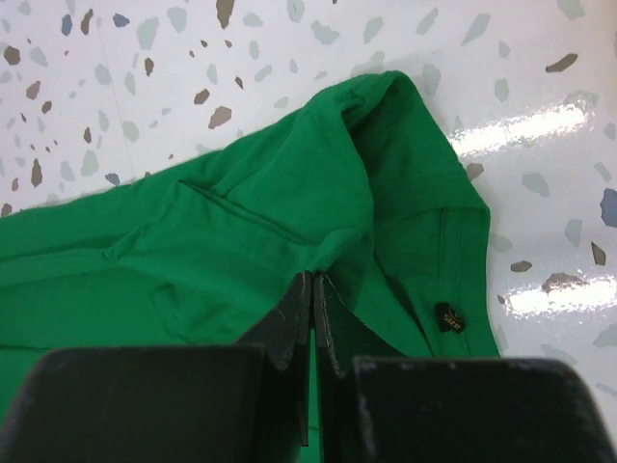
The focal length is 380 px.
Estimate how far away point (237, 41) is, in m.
0.248
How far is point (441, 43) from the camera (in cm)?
20.5
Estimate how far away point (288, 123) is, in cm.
23.5
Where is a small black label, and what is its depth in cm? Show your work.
Position in the image: (448, 316)
Edges: (446, 303), (453, 331)
Size in the image = sqrt((453 - 446)**2 + (331 - 303)**2) = 29 px
Actual size ~ 1.7 cm
Distance = focal length * actual size / size in the image = 380 * 1.7 / 29 = 22.3 cm
